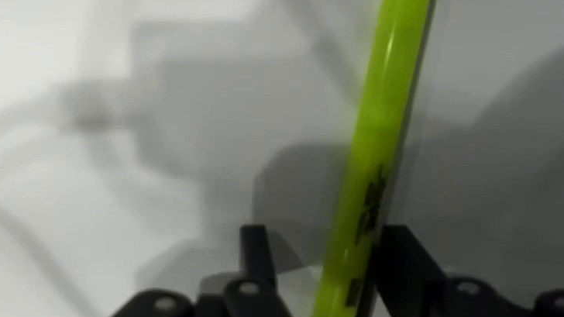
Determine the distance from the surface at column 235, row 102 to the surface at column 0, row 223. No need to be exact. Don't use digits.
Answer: seventy-nine millimetres
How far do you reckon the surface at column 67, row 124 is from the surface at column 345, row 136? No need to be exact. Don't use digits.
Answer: eighty millimetres
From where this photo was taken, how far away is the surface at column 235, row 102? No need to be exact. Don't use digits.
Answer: one hundred sixty-one millimetres
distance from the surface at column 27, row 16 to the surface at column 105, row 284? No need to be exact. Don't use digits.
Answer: eighty-one millimetres
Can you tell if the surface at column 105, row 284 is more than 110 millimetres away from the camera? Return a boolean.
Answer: true
